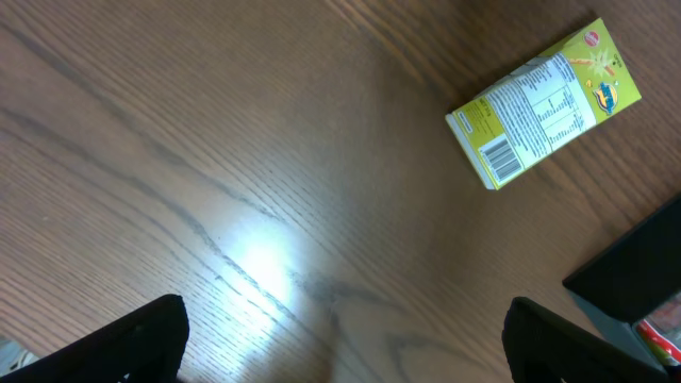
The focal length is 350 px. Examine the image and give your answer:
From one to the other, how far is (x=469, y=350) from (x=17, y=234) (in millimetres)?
462

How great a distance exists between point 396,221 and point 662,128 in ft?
0.877

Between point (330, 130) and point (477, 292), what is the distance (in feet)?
0.706

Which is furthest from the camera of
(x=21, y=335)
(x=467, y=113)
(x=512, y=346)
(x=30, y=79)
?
(x=21, y=335)

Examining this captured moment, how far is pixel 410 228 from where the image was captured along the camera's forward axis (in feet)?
1.097

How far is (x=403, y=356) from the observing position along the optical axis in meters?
0.351

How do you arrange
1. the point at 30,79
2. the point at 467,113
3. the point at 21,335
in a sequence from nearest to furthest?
the point at 467,113 → the point at 30,79 → the point at 21,335

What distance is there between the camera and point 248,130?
0.321 meters

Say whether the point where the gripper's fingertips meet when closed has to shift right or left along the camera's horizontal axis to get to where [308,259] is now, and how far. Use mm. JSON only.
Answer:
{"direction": "left", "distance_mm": 33}

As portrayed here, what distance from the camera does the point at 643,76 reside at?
1.045ft

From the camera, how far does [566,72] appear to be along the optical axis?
0.285 m

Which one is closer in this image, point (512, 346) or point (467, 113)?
point (512, 346)

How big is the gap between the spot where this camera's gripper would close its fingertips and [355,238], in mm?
240

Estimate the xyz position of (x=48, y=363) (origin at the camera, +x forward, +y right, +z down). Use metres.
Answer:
(0.059, -0.050, 0.029)

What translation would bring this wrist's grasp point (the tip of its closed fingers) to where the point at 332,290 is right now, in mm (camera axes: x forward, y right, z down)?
(246, -9, 64)

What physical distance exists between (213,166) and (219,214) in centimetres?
4.6

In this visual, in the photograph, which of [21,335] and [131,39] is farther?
[21,335]

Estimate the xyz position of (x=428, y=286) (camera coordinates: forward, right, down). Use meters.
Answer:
(0.342, 0.085, 0.093)

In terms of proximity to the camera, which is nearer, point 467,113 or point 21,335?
point 467,113

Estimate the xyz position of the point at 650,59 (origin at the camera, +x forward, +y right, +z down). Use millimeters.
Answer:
(317, 285, -123)

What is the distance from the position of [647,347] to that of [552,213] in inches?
5.01

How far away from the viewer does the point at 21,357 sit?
1.143ft

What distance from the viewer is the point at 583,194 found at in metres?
0.332

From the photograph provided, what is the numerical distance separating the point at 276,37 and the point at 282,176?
12.5 cm

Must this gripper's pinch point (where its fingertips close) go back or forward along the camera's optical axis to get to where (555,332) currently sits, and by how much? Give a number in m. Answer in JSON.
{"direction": "back", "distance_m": 0.022}

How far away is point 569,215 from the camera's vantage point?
33.4 cm

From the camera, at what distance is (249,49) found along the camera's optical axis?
312 millimetres
